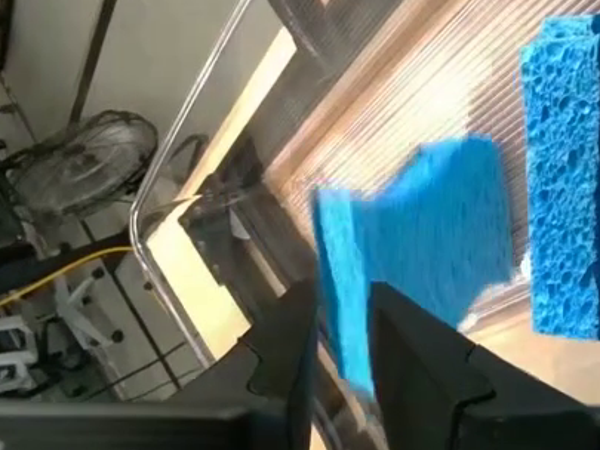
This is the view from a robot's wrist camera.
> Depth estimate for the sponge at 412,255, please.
The camera is 0.15 metres from the sponge at 412,255.
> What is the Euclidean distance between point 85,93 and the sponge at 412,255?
2.38 metres
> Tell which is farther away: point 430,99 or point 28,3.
Point 28,3, I'd say.
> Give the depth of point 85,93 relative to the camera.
It's roughly 2.21 metres from the lens.
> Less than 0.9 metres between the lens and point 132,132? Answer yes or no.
no
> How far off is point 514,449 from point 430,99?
It comes to 0.19 metres.
